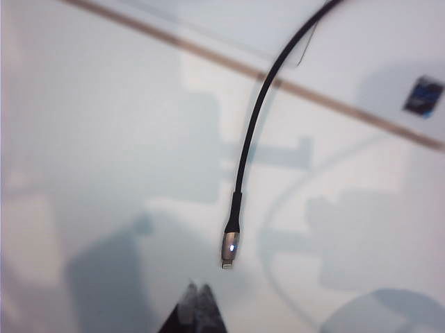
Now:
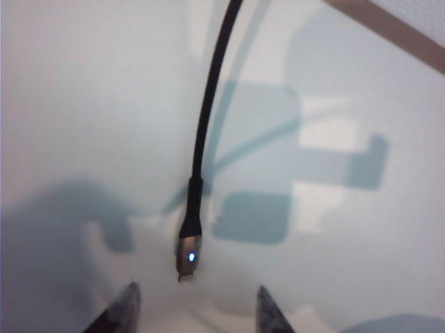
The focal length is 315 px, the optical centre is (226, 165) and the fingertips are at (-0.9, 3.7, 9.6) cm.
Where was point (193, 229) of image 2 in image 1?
[234, 227]
